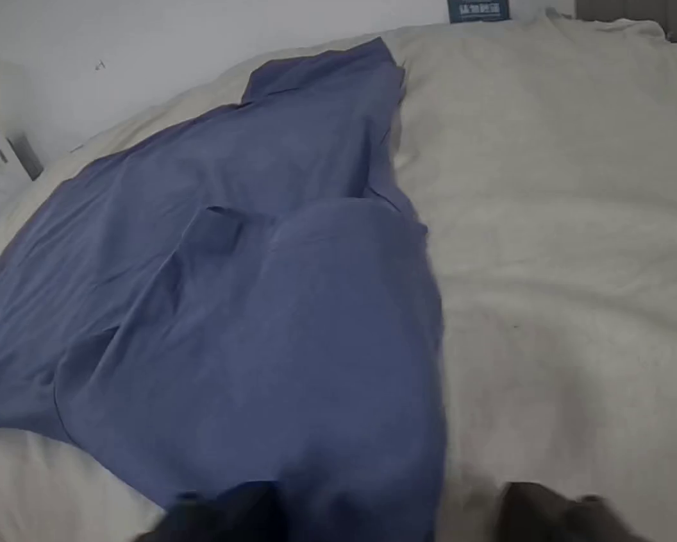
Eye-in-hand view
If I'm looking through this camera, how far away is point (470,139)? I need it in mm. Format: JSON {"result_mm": 243}
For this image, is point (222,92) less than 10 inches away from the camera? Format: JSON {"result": false}
